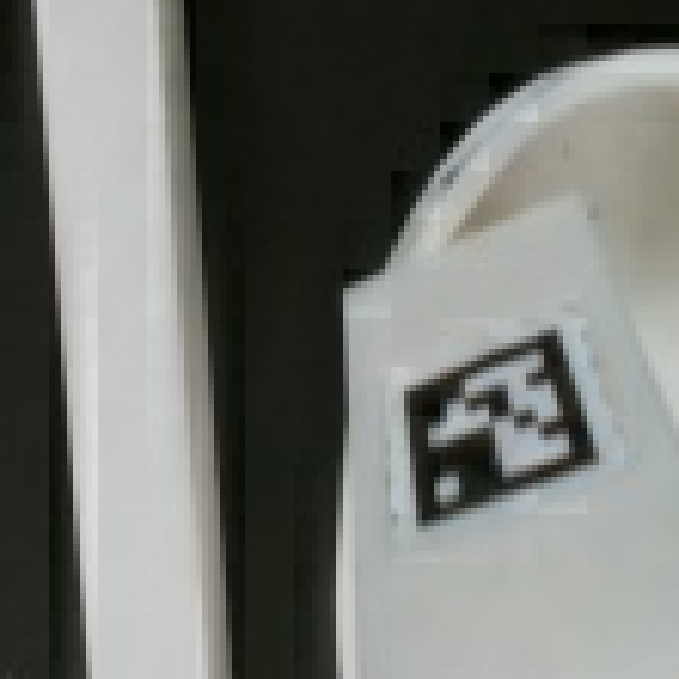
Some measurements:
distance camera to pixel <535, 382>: 12 centimeters
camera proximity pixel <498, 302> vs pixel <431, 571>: Pixel <431, 571>
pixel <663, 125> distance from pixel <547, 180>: 2 centimeters
